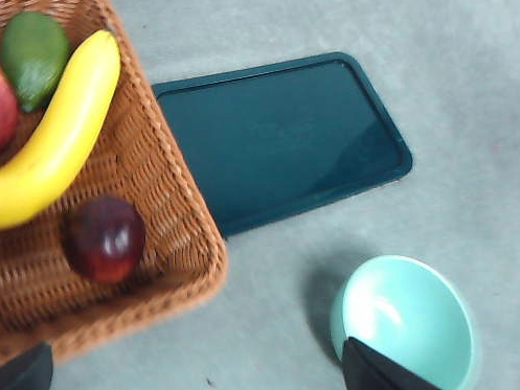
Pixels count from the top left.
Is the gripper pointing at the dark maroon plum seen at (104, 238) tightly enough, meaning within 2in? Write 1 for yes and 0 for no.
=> 0
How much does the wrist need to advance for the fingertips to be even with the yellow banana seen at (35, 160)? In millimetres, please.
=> 234
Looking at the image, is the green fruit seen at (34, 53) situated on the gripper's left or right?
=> left
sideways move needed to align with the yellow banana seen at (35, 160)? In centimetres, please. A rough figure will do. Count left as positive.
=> 12
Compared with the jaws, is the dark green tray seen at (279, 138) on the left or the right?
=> right
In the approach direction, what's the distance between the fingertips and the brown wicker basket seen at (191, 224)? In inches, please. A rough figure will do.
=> 9
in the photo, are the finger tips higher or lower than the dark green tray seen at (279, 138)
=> lower
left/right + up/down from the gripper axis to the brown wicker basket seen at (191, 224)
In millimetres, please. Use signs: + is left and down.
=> [7, 44]
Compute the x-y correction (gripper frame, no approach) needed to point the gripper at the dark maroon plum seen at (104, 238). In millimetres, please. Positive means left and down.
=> [65, 41]
